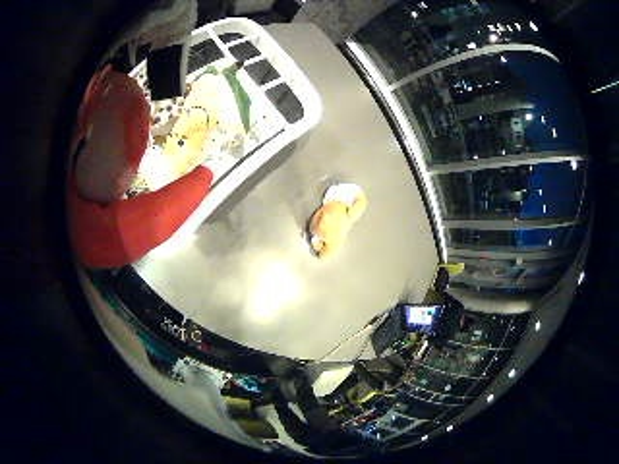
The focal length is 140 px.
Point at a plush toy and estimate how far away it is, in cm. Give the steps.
Position in the image: (345, 202)
Edge pixels: (313, 250), (355, 185)
Apparent size = √((355 − 313)² + (250 − 185)²) = 77 px
True size ≈ 19.6 cm
Depth = focal length × true size / apparent size = 140 × 19.6 / 77 = 35.6 cm
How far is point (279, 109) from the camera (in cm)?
28.0
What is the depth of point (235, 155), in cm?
24.2
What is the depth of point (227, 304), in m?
0.23
